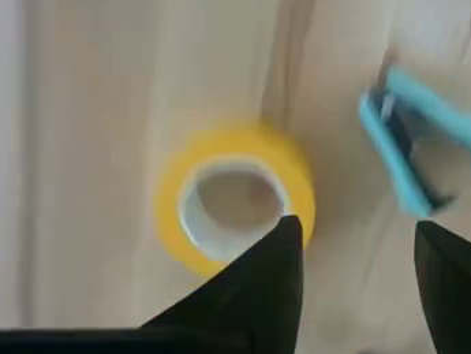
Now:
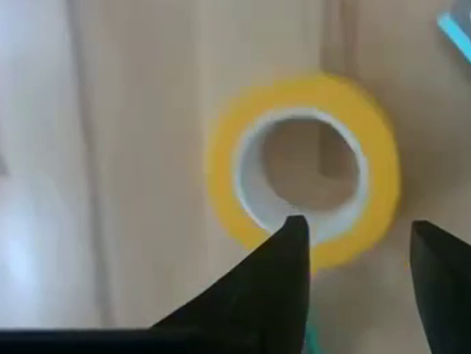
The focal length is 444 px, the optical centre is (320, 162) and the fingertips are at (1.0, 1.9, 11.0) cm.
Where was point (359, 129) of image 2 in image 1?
[286, 177]
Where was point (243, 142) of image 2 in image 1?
[191, 178]
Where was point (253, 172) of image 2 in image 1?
[193, 202]
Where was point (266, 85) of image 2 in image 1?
[212, 131]
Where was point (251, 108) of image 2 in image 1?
[200, 151]
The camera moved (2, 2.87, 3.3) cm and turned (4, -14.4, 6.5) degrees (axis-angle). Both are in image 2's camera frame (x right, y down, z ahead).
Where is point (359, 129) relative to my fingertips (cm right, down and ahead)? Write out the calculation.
In image 1: (286, 177)
Lens distortion: small
Without the rotation = (286, 177) rotated by (-4, 14.4, -6.5) degrees = (402, 206)
Disparity in y = 206 - 129 = 77 px
Pixels from centre = 206 - 162 = 44 px
Depth = (focal length * move down - pixels from centre * move ahead) / disparity = (444 * 2.87 - 44 * 3.3) / 77 = (1274.28 - 145.2) / 77 = 1129.08 / 77 = 14.7 cm
Right of the camera = (x - centre x) * depth / focal length = (359 - 320) * 14.7 / 444 = 1.3 cm
Down from the camera = (y - centre y) * depth / focal length = (129 - 162) * 14.7 / 444 = -1.1 cm
From the fingertips = (right, down, depth) - fingertips = (1.3, -1.1, 14.7) - (1.0, 1.9, 11.0) = (0.3, -3.0, 3.7) cm
Between the fingers? no
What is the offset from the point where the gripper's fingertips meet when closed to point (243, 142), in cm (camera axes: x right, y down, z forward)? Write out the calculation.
In image 1: (191, 178)
Lens distortion: small
Without the rotation = (191, 178) rotated by (-4, 14.4, -6.5) degrees = (310, 216)
Disparity in y = 216 - 142 = 74 px
Pixels from centre = 216 - 162 = 54 px
Depth = (focal length * move down - pixels from centre * move ahead) / disparity = (444 * 2.87 - 54 * 3.3) / 74 = (1274.28 - 178.2) / 74 = 1096.08 / 74 = 14.8 cm
Right of the camera = (x - centre x) * depth / focal length = (243 - 320) * 14.8 / 444 = -2.6 cm
Down from the camera = (y - centre y) * depth / focal length = (142 - 162) * 14.8 / 444 = -0.7 cm
From the fingertips = (right, down, depth) - fingertips = (-2.6, -0.7, 14.8) - (1.0, 1.9, 11.0) = (-3.6, -2.6, 3.8) cm
Between the fingers? no
